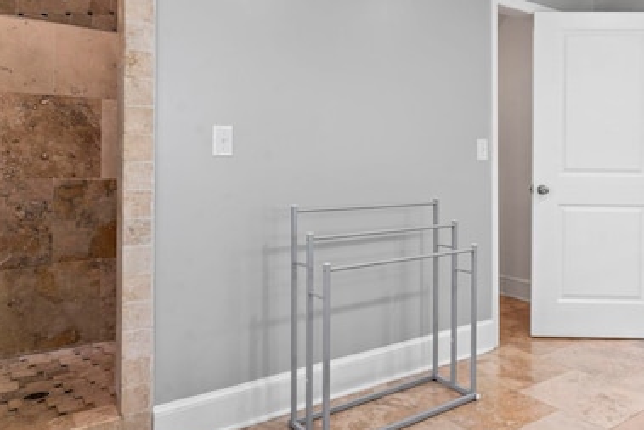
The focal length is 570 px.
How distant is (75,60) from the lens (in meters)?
2.97

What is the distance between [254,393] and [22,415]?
81 centimetres

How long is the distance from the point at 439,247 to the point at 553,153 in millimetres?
1009

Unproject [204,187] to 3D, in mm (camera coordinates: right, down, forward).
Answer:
(-441, -112, 2261)

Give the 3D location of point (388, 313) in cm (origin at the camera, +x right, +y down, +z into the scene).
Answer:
(33, 47, 278)

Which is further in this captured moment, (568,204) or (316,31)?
(568,204)

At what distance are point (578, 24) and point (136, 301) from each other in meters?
2.77

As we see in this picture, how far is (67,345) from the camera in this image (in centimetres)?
313

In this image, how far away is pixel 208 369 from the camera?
235cm

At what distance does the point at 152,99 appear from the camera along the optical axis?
2.11 meters

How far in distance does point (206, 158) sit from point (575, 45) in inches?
89.7

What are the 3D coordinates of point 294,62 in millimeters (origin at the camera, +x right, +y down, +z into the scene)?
(-112, -658, 2408)

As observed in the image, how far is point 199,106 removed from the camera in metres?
2.22

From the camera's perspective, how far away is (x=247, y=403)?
2.42 meters

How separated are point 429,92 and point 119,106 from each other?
1463 millimetres

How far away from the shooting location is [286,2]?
2363 millimetres

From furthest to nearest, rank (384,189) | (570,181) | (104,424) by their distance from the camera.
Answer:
1. (570,181)
2. (384,189)
3. (104,424)

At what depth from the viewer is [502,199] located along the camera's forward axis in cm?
424

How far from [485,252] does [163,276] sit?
5.68 feet

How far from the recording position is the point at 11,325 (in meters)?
2.99

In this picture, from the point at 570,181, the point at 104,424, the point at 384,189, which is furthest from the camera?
the point at 570,181

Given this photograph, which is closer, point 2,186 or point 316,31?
point 316,31

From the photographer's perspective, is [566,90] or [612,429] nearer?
[612,429]
